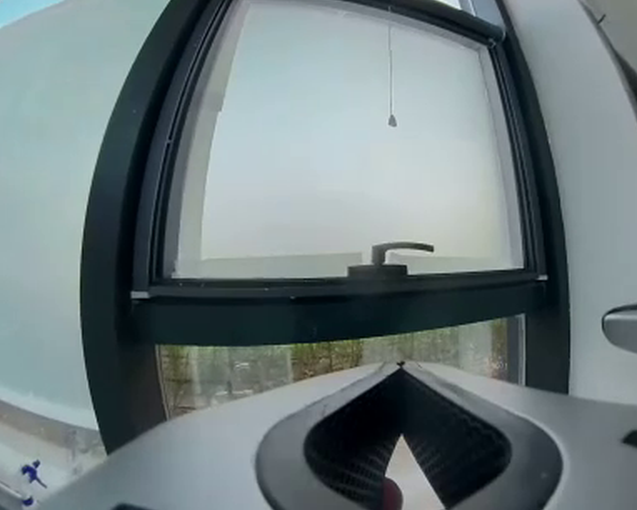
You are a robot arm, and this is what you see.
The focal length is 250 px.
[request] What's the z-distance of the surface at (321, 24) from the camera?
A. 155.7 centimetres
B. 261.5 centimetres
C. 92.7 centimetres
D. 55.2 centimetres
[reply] D. 55.2 centimetres
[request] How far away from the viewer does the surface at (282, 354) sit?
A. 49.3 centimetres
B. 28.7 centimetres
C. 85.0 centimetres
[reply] A. 49.3 centimetres
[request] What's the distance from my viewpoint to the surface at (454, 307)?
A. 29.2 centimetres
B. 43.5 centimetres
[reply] B. 43.5 centimetres
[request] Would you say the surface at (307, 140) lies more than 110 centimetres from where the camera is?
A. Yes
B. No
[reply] B. No
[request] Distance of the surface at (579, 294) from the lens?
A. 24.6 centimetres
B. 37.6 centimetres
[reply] B. 37.6 centimetres
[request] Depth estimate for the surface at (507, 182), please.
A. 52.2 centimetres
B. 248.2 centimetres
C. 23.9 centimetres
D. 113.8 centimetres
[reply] A. 52.2 centimetres
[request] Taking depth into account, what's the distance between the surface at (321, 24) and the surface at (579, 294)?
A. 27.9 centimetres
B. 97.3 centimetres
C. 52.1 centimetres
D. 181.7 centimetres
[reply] B. 97.3 centimetres
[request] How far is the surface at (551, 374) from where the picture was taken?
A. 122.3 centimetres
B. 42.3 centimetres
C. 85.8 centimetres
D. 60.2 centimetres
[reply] B. 42.3 centimetres
